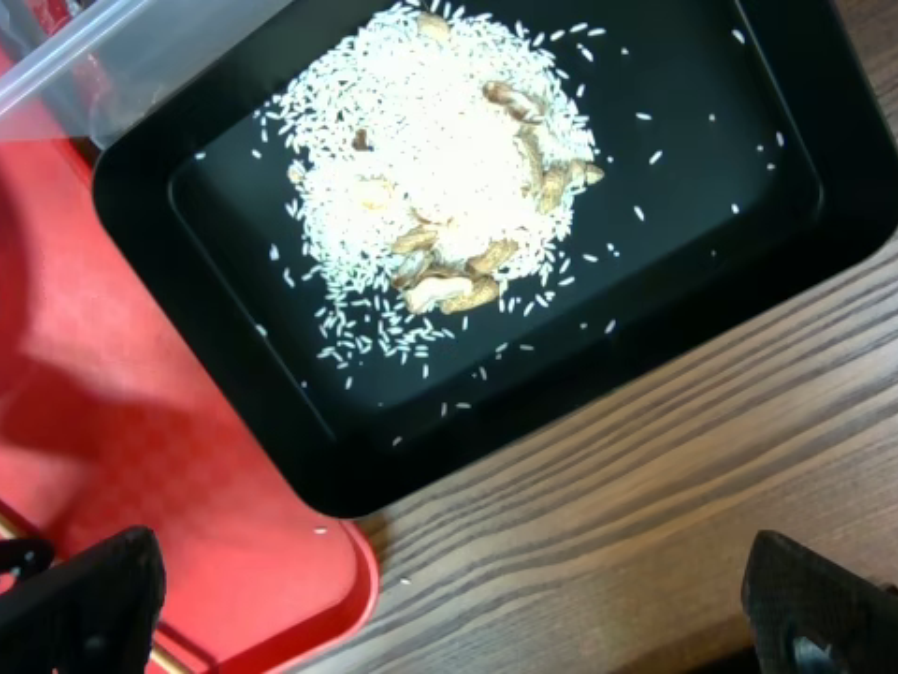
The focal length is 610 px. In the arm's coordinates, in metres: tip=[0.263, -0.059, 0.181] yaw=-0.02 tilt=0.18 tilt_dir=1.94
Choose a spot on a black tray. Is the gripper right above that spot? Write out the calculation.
Black tray: pixel (709, 264)
Where the gripper would land: (484, 306)
Gap right in the image ~ 0.098 m
Gap up in the image ~ 0.021 m
Image right, in the arm's axes = (cos(yaw), sin(yaw)) = (cos(-0.02), sin(-0.02)) = (1.000, -0.020)
Image up, in the arm's axes = (-sin(yaw), cos(yaw)) = (0.020, 1.000)
Move = gap right * image right + gap up * image up = 0.098 * (1.000, -0.020) + 0.021 * (0.020, 1.000) = (0.098, 0.019) m
Goal = tip + move = (0.263, -0.059) + (0.098, 0.019) = (0.361, -0.040) m
Distance to move = sqrt(0.098**2 + 0.019**2) = 0.100 m
Lined up (within 0.02 m)? 0.100 >= 0.02, so no
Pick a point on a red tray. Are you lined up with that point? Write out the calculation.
Red tray: pixel (90, 429)
Where the gripper would land: (484, 306)
Gap right in the image ~ -0.206 m
Gap up in the image ~ -0.073 m
Image right, in the arm's axes = (cos(yaw), sin(yaw)) = (cos(-0.02), sin(-0.02)) = (1.000, -0.020)
Image up, in the arm's axes = (-sin(yaw), cos(yaw)) = (0.020, 1.000)
Move = gap right * image right + gap up * image up = -0.206 * (1.000, -0.020) + (-0.073) * (0.020, 1.000) = (-0.207, -0.069) m
Goal = tip + move = (0.263, -0.059) + (-0.207, -0.069) = (0.056, -0.128) m
Distance to move = sqrt((-0.207)**2 + (-0.069)**2) = 0.218 m
Lined up (within 0.02 m)? 0.218 >= 0.02, so no
